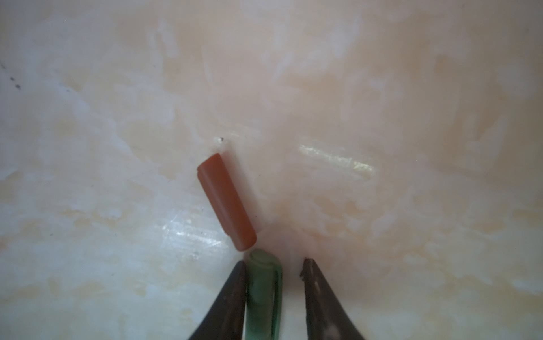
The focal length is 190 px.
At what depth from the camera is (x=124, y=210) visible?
0.10 m

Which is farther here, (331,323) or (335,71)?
(335,71)

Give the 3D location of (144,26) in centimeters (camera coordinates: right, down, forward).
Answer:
(-5.8, -5.7, 8.5)

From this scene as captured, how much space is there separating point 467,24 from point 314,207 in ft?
0.33

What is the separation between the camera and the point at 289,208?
94 millimetres

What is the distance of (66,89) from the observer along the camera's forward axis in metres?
0.09

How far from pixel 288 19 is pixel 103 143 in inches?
4.03

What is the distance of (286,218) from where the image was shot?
9.5 cm

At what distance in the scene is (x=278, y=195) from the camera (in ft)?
0.31

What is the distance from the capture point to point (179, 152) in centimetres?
9.2

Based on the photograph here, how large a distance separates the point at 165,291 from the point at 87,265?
43 millimetres

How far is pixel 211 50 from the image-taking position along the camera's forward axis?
0.09m

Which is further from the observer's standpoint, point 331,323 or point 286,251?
point 286,251

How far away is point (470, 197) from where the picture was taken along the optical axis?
0.301 feet

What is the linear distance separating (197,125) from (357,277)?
10.8 centimetres

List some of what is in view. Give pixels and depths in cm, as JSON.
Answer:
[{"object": "maroon-brown cap", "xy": [226, 203], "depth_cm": 8.7}, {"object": "dark green cap", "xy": [263, 288], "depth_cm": 9.0}]

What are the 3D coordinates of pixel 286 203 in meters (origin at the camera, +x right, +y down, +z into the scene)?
(0.007, 0.018, 0.094)
